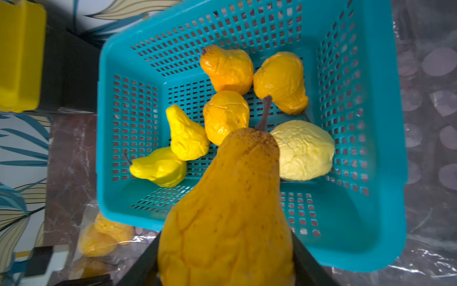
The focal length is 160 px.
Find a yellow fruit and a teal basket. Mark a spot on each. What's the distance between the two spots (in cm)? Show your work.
Yellow fruit: pixel (278, 78), depth ≈ 19.0 cm
Teal basket: pixel (345, 210), depth ≈ 15.7 cm
Offset in the image plane ≈ 14.3 cm
Depth offset = 19.0 − 15.7 = 3.3 cm
Straight-line distance = √(offset in the image plane² + depth offset²) = √(14.3² + 3.3²) = 14.7 cm
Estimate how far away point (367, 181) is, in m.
0.133
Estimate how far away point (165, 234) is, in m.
0.068
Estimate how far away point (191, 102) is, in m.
0.311
